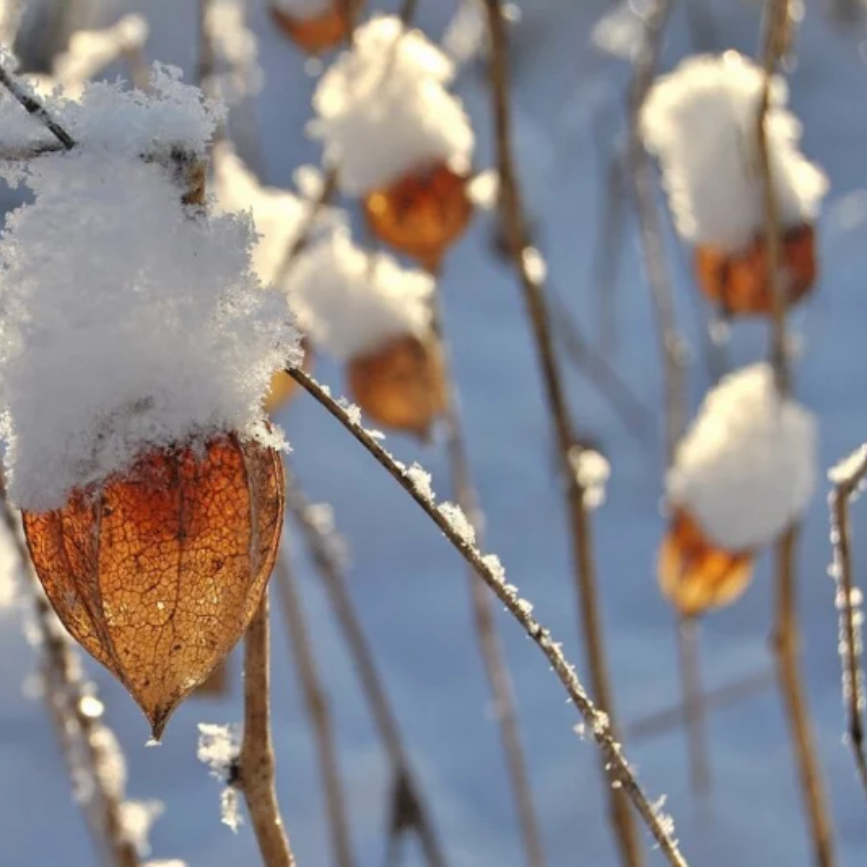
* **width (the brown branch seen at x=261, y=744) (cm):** 0.5
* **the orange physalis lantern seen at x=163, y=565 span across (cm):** 4.2
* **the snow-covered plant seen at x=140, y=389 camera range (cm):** 27.0
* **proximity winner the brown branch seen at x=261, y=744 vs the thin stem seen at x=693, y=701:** brown branch
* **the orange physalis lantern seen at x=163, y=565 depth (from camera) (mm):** 292
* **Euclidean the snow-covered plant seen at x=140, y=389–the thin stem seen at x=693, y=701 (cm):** 51.8
